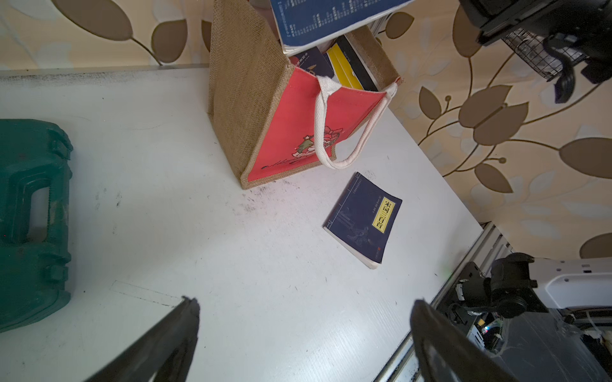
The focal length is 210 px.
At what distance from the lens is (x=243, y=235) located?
0.377m

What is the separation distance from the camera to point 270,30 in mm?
239

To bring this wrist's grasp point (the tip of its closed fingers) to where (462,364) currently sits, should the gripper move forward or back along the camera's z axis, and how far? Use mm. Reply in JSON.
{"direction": "back", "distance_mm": 31}

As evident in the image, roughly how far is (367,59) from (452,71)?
405 millimetres

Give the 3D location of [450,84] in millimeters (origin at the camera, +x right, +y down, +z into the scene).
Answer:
(443, -302, 650)

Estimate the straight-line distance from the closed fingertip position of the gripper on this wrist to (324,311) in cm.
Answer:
30.9

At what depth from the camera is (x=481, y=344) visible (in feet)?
1.471

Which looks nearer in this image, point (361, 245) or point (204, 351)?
point (204, 351)

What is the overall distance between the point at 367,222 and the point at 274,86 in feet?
1.096

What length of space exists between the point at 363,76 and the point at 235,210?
1.121ft

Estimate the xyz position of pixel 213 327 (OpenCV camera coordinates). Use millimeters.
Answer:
(-132, 184, 304)

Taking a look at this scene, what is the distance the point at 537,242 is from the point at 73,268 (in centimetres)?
101.4

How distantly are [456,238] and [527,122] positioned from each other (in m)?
0.331

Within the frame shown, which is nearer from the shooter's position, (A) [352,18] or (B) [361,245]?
(A) [352,18]

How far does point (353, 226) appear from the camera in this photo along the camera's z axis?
45.5 cm

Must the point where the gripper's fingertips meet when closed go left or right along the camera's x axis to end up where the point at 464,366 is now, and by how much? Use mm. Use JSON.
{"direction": "right", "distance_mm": 47}

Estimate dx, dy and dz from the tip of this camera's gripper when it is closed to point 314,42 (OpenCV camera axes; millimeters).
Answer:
(9, -198, 132)

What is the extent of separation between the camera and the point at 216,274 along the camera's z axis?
335mm

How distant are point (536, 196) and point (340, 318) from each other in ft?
2.062

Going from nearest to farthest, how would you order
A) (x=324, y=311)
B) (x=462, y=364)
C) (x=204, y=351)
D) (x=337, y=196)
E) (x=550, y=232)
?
(x=462, y=364)
(x=204, y=351)
(x=324, y=311)
(x=337, y=196)
(x=550, y=232)

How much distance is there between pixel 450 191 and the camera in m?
0.657

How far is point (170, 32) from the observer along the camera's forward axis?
0.463 metres

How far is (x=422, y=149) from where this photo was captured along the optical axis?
76.9 cm

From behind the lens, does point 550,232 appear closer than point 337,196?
No

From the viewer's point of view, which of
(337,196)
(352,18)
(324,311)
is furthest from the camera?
(337,196)

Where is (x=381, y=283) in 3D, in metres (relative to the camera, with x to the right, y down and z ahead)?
(0.153, 0.176, 0.429)

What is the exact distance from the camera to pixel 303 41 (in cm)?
22.6
